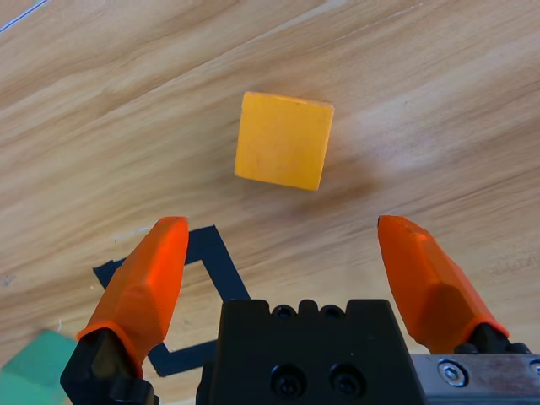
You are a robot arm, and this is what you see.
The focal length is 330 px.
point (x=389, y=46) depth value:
16 centimetres.
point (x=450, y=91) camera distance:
17 centimetres.
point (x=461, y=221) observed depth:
19 centimetres.
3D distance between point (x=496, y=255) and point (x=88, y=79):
26 centimetres.
